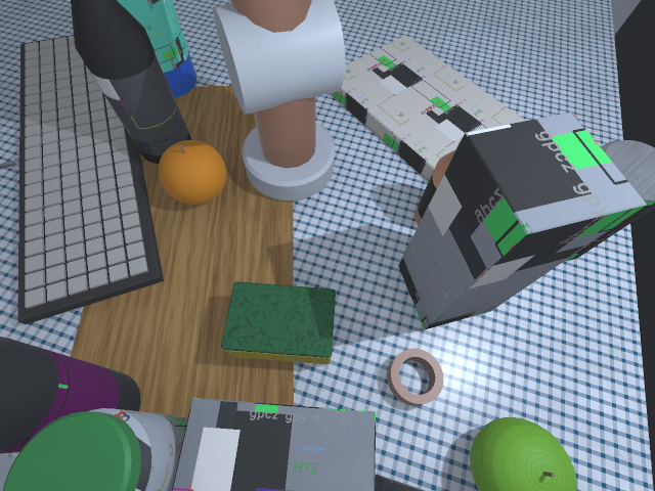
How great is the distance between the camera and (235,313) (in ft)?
1.034

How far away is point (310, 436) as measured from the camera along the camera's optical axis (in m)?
0.223

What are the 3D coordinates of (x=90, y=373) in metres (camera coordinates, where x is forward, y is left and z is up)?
(0.254, 0.169, -0.091)

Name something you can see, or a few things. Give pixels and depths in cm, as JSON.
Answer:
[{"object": "box", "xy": [511, 215], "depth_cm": 19.1}, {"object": "sponge", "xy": [279, 322], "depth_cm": 31.3}, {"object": "keyboard", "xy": [77, 190], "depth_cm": 39.8}]

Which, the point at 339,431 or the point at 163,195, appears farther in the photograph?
the point at 163,195

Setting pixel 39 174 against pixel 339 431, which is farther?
pixel 39 174

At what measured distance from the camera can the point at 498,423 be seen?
0.279m

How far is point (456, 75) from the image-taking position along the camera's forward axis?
1.633ft

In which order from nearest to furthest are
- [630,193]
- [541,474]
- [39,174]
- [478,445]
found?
[630,193], [541,474], [478,445], [39,174]

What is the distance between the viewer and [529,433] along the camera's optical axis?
0.263 metres

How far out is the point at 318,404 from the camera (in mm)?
321

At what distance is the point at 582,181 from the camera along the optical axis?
0.653ft

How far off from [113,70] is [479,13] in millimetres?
587

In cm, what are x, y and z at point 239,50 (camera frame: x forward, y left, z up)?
(26.6, 6.5, 14.5)

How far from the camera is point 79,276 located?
1.152 ft

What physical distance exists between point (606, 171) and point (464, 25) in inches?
20.23

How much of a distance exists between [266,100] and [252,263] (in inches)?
6.51

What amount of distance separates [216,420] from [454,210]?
0.684 ft
